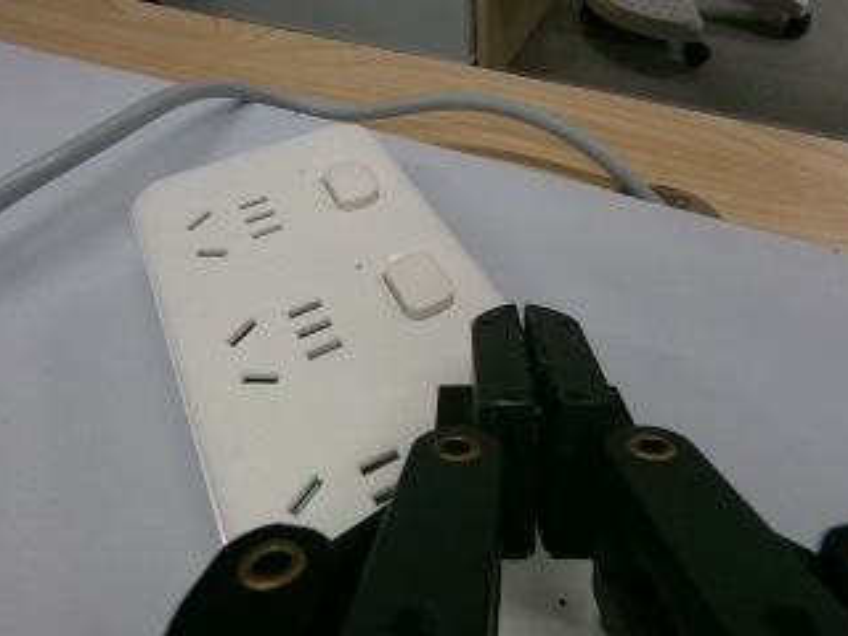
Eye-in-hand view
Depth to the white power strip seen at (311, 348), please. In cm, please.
12.2 centimetres

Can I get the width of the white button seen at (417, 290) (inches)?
0.5 inches

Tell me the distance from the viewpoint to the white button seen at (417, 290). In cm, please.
12.9 centimetres

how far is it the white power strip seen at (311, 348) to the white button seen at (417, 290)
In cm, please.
2.6 centimetres

